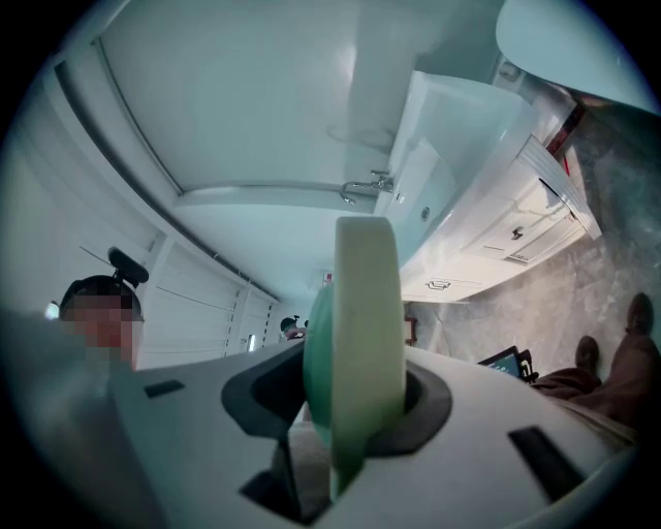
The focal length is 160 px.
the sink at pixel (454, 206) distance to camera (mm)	258
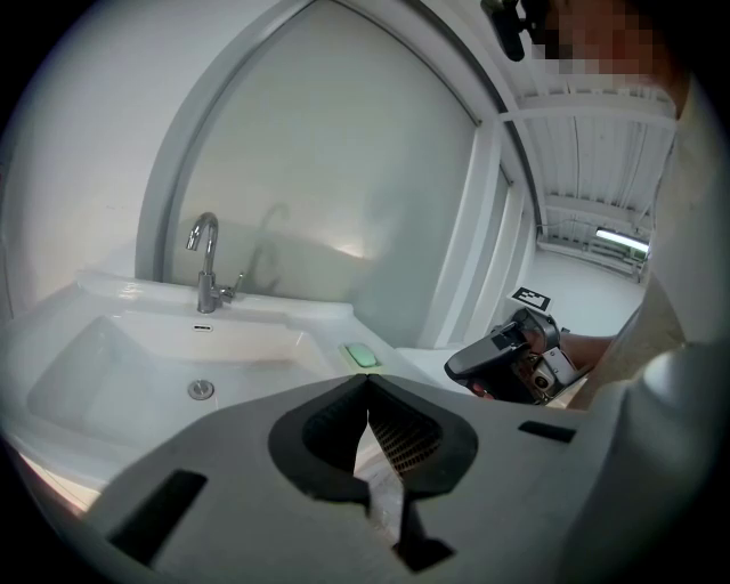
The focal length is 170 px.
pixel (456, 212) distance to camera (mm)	1151
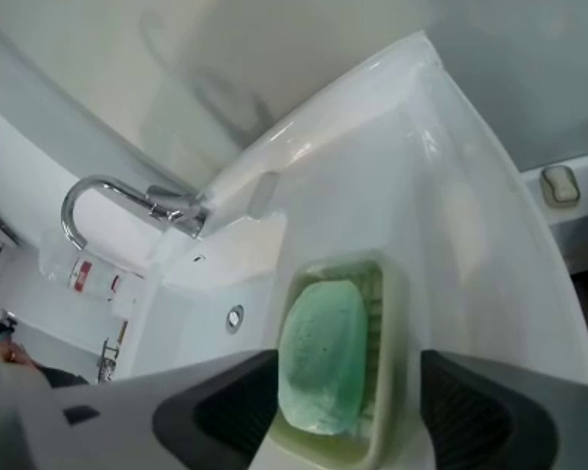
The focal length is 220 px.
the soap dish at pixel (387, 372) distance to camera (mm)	92
